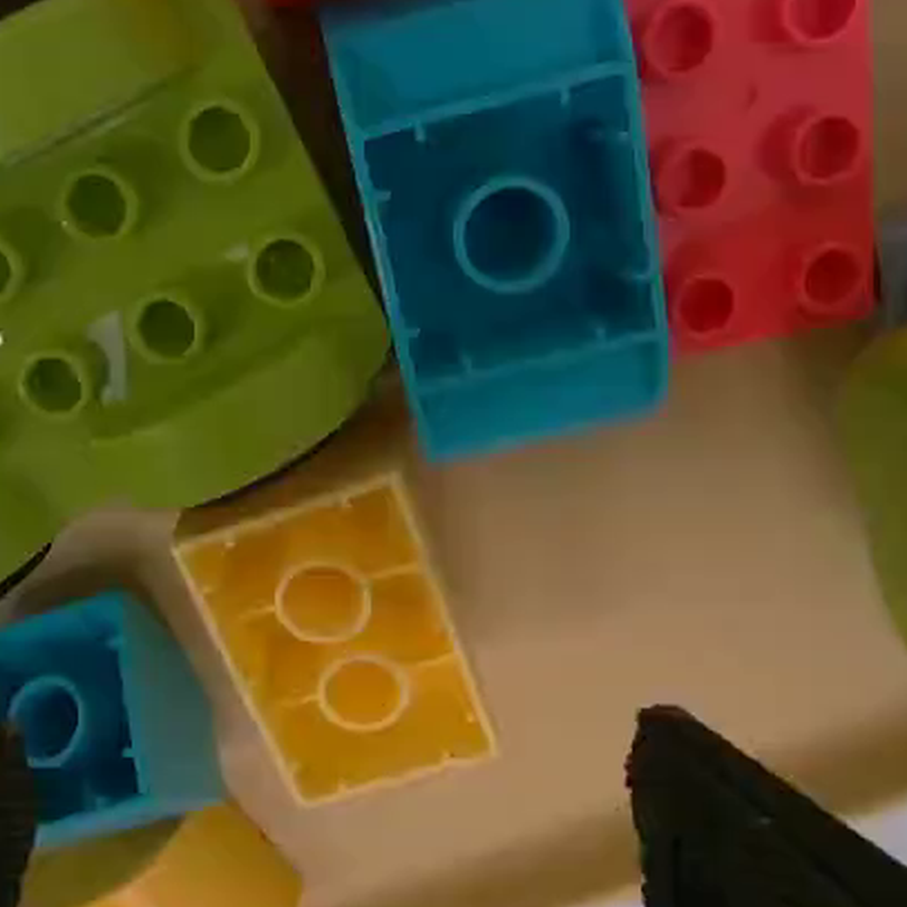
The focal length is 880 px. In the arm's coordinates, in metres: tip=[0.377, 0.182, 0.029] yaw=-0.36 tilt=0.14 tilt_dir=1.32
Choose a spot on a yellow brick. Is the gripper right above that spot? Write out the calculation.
Yellow brick: pixel (333, 633)
Spot straight below the gripper: (336, 621)
Gap right in the picture ≈ 0.000 m
Gap up in the picture ≈ -0.002 m
Picture right, in the arm's axes = (cos(yaw), sin(yaw)) = (cos(-0.36), sin(-0.36)) = (0.936, -0.352)
Picture up, in the arm's axes = (-sin(yaw), cos(yaw)) = (0.352, 0.936)
Move = gap right · picture right + gap up · picture up = 0.000 · (0.936, -0.352) + (-0.002) · (0.352, 0.936) = (-0.001, -0.002) m
New position = tip + move = (0.377, 0.182) + (-0.001, -0.002) = (0.376, 0.180) m
Distance to move = √((-0.001)² + (-0.002)²) = 0.002 m
Lined up (within 0.02 m)? 0.002 < 0.02, so yes
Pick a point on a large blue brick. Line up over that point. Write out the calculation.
Large blue brick: pixel (501, 193)
Spot straight below the gripper: (336, 621)
Gap right in the picture ≈ 0.021 m
Gap up in the picture ≈ 0.058 m
Picture right, in the arm's axes = (cos(yaw), sin(yaw)) = (cos(-0.36), sin(-0.36)) = (0.936, -0.352)
Picture up, in the arm's axes = (-sin(yaw), cos(yaw)) = (0.352, 0.936)
Move = gap right · picture right + gap up · picture up = 0.021 · (0.936, -0.352) + 0.058 · (0.352, 0.936) = (0.040, 0.047) m
New position = tip + move = (0.377, 0.182) + (0.040, 0.047) = (0.417, 0.229) m
Distance to move = √(0.040² + 0.047²) = 0.062 m
Already lined up (within 0.02 m)? 0.062 ≥ 0.02, so no
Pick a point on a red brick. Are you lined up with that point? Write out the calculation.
Red brick: pixel (747, 112)
Spot straight below the gripper: (336, 621)
Gap right in the picture ≈ 0.052 m
Gap up in the picture ≈ 0.067 m
Picture right, in the arm's axes = (cos(yaw), sin(yaw)) = (cos(-0.36), sin(-0.36)) = (0.936, -0.352)
Picture up, in the arm's axes = (-sin(yaw), cos(yaw)) = (0.352, 0.936)
Move = gap right · picture right + gap up · picture up = 0.052 · (0.936, -0.352) + 0.067 · (0.352, 0.936) = (0.072, 0.044) m
New position = tip + move = (0.377, 0.182) + (0.072, 0.044) = (0.449, 0.226) m
Distance to move = √(0.072² + 0.044²) = 0.084 m
Lined up (within 0.02 m)? 0.084 ≥ 0.02, so no
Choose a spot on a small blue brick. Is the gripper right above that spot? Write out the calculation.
Small blue brick: pixel (99, 715)
Spot straight below the gripper: (336, 621)
Gap right in the picture ≈ -0.037 m
Gap up in the picture ≈ -0.019 m
Picture right, in the arm's axes = (cos(yaw), sin(yaw)) = (cos(-0.36), sin(-0.36)) = (0.936, -0.352)
Picture up, in the arm's axes = (-sin(yaw), cos(yaw)) = (0.352, 0.936)
Move = gap right · picture right + gap up · picture up = -0.037 · (0.936, -0.352) + (-0.019) · (0.352, 0.936) = (-0.041, -0.005) m
New position = tip + move = (0.377, 0.182) + (-0.041, -0.005) = (0.336, 0.177) m
Distance to move = √((-0.041)² + (-0.005)²) = 0.041 m
Lined up (within 0.02 m)? 0.041 ≥ 0.02, so no
